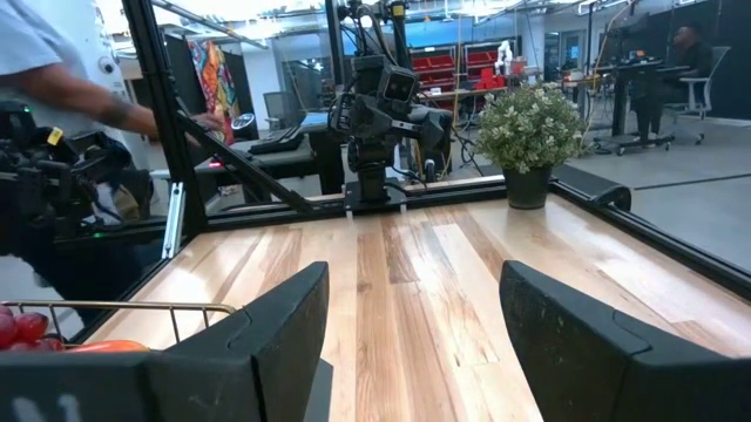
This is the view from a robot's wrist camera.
If the end effector travels 0.21 m straight along where it's pointed, does it stop short of the dark red fruit near (8, 328)?
(A) Yes
(B) No
(B) No
quick check: the dark red fruit near (8, 328) left or right of the tool tip
(A) left
(B) right
(A) left
Teleop check: in the wrist view, should I jog up or down to line up with the dark red fruit near (8, 328), and how far?
(A) 0.099 m down
(B) 0.099 m up
(A) 0.099 m down
